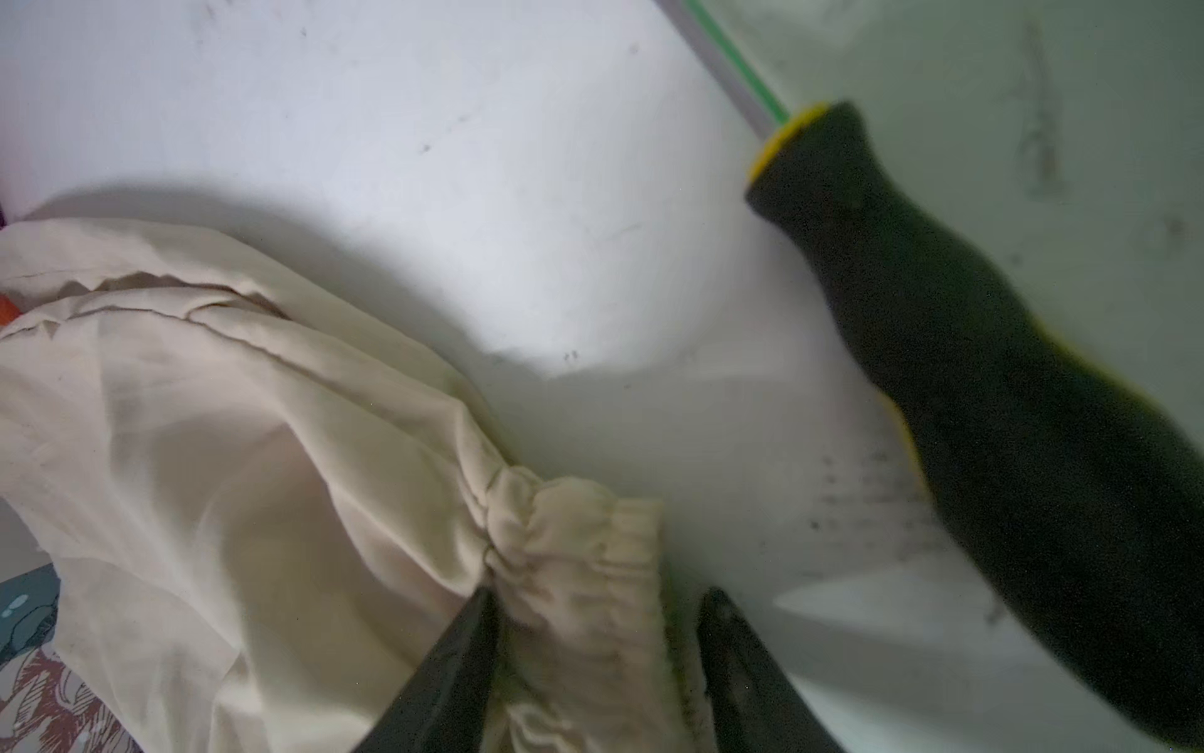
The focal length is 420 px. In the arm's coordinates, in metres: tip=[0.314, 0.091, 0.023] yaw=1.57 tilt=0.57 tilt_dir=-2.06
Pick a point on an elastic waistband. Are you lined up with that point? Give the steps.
Elastic waistband: pixel (580, 541)
Spot straight below the gripper: (595, 612)
Error right in the picture ≈ -0.003 m
Error up in the picture ≈ 0.016 m
Picture right, in the arm's axes = (cos(yaw), sin(yaw)) = (cos(1.57), sin(1.57)) = (0.001, 1.000)
Picture up, in the arm's axes = (-sin(yaw), cos(yaw)) = (-1.000, 0.001)
Move = error right * picture right + error up * picture up = -0.003 * (0.001, 1.000) + 0.016 * (-1.000, 0.001) = (-0.016, -0.003) m
New position = tip + move = (0.314, 0.091) + (-0.016, -0.003) = (0.298, 0.088) m
Distance to move = sqrt((-0.016)^2 + (-0.003)^2) = 0.016 m
Lined up (within 0.02 m)? 0.016 < 0.02, so yes
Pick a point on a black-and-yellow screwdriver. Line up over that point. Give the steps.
Black-and-yellow screwdriver: pixel (977, 391)
Spot straight below the gripper: (595, 612)
Error right in the picture ≈ 0.056 m
Error up in the picture ≈ 0.056 m
Picture right, in the arm's axes = (cos(yaw), sin(yaw)) = (cos(1.57), sin(1.57)) = (0.001, 1.000)
Picture up, in the arm's axes = (-sin(yaw), cos(yaw)) = (-1.000, 0.001)
Move = error right * picture right + error up * picture up = 0.056 * (0.001, 1.000) + 0.056 * (-1.000, 0.001) = (-0.056, 0.056) m
New position = tip + move = (0.314, 0.091) + (-0.056, 0.056) = (0.258, 0.147) m
Distance to move = sqrt((-0.056)^2 + 0.056^2) = 0.079 m
Lined up to begin with (within 0.02 m)? 0.079 >= 0.02, so no
